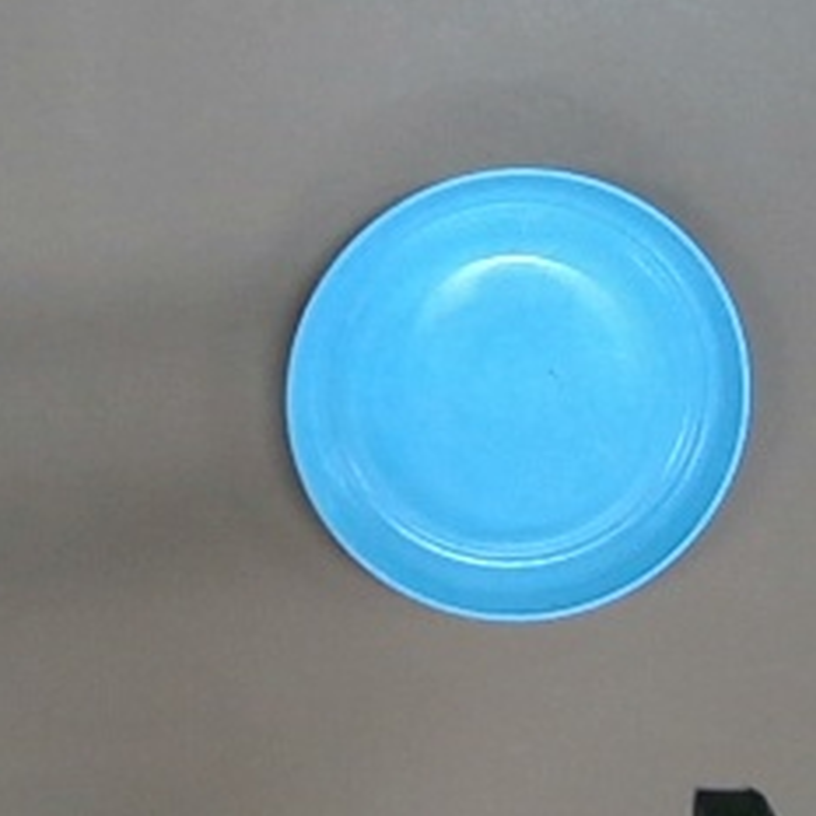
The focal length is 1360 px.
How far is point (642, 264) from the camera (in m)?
0.584
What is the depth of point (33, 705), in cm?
62.5
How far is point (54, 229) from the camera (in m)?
0.589
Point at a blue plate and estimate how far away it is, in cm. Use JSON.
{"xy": [520, 362], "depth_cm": 59.5}
